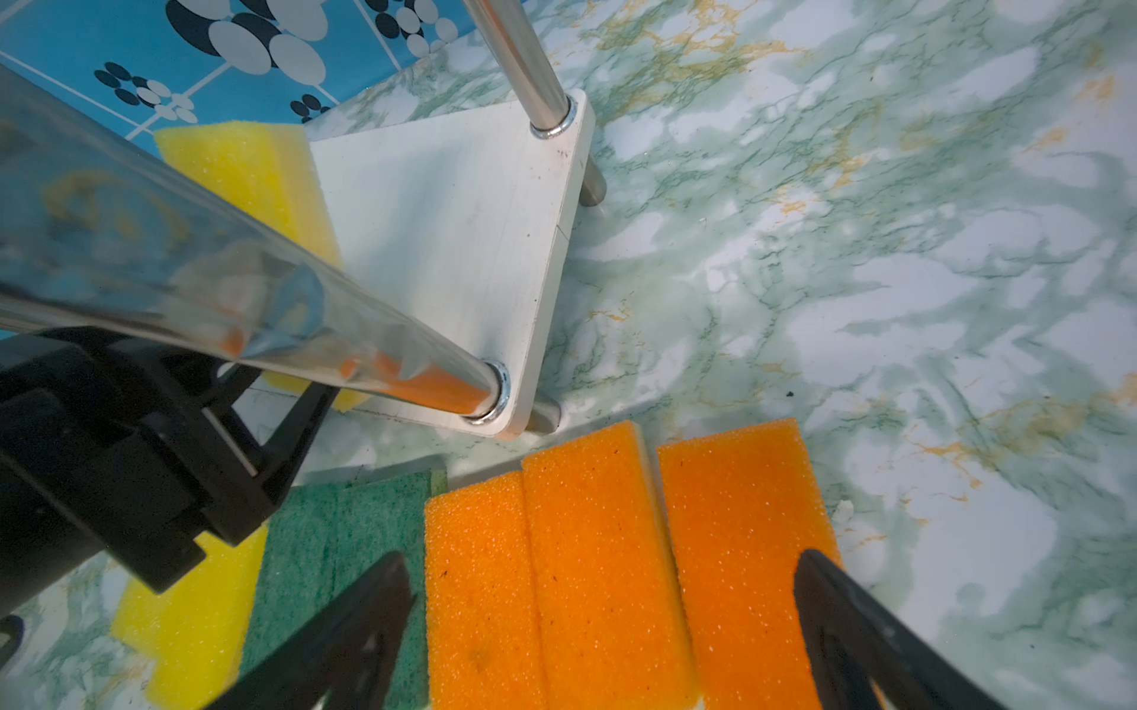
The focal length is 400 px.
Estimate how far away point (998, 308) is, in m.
0.19
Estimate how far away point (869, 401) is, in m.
0.19
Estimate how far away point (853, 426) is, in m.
0.19
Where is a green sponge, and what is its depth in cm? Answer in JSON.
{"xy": [337, 523], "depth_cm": 25.9}
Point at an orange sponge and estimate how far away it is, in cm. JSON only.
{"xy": [613, 629], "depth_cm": 18.0}
